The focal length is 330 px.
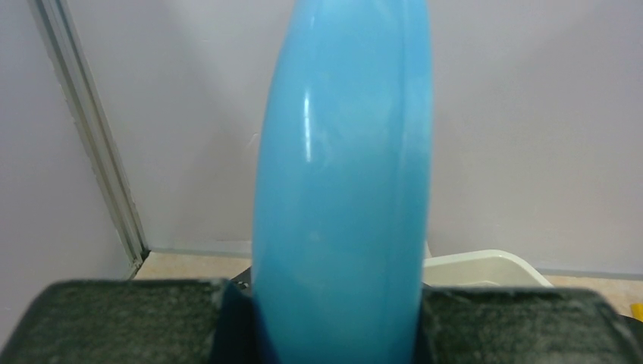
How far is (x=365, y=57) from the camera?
2.55 inches

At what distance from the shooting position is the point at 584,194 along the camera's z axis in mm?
592

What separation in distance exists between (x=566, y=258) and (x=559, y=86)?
38.3 cm

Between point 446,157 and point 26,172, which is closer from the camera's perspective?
point 26,172

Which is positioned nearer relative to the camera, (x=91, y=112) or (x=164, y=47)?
(x=164, y=47)

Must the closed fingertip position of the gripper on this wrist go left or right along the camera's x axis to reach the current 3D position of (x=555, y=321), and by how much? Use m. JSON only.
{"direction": "right", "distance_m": 0.022}

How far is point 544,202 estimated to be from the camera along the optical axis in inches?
23.75

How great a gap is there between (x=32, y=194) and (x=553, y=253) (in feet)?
2.96

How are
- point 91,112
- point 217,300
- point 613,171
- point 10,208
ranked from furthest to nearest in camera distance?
point 613,171 → point 91,112 → point 10,208 → point 217,300

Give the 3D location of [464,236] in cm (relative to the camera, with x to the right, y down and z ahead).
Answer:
(27.4, 10.8, 65.1)

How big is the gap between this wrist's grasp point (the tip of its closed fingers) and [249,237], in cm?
55.3

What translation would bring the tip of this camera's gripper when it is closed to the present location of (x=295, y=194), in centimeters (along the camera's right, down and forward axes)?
(-0.6, -1.7, -8.6)

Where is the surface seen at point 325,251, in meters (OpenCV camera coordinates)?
(0.000, 0.013, 0.061)

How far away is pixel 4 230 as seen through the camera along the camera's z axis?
40.0 centimetres

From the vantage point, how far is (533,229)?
0.64 metres

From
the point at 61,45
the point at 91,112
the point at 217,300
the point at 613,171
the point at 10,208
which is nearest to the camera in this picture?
the point at 217,300

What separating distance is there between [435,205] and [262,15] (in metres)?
0.43

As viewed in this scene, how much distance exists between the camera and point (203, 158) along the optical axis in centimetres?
57.5

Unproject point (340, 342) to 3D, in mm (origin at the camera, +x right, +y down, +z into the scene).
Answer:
(3, 30, 61)

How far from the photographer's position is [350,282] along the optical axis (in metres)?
0.06

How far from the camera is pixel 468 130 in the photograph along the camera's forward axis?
20.99 inches

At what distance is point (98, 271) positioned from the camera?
57.4 centimetres

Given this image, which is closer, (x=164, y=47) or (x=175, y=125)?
(x=164, y=47)

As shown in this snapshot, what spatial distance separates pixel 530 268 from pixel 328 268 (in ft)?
1.55

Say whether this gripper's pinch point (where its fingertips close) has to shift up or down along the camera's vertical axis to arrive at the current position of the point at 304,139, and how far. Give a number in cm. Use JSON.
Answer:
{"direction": "up", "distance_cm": 2.8}

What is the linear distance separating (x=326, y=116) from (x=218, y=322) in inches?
1.56

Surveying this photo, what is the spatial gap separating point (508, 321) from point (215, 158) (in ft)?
1.92
